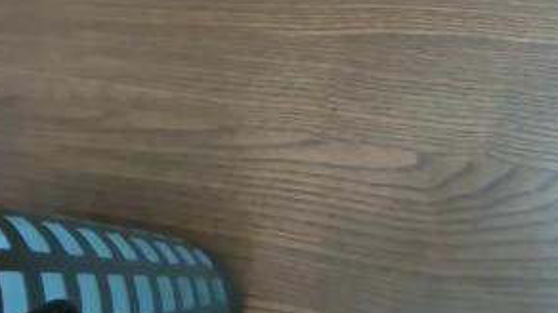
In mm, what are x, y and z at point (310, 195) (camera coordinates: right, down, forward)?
(25, 29, 466)

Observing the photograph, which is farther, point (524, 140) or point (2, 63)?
point (2, 63)

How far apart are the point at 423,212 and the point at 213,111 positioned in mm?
188

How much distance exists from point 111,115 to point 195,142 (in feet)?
0.28

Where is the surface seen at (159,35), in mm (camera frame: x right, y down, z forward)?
(-97, -102, 544)

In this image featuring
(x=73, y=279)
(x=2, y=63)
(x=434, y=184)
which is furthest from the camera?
(x=2, y=63)

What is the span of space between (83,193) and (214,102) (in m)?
0.14

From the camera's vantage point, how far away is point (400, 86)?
1.474 feet

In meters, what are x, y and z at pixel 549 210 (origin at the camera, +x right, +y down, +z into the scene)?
(0.180, 0.037, 0.393)

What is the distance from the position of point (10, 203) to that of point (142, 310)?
0.29 meters

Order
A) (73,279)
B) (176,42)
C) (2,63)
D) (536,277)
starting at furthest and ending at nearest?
(2,63), (176,42), (536,277), (73,279)

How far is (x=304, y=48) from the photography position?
1.595 feet

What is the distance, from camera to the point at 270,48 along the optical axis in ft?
1.64

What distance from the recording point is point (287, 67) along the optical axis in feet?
1.61

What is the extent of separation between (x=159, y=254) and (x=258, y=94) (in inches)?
6.53

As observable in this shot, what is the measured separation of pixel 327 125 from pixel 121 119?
0.594ft

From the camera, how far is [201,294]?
40.2 centimetres

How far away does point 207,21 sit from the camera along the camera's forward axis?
0.53 m

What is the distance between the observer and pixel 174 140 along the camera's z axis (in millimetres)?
522

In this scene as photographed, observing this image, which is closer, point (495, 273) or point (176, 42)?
point (495, 273)

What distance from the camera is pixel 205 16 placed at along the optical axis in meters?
0.53

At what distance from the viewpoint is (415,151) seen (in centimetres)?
43.8

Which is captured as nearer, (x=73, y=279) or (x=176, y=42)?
(x=73, y=279)
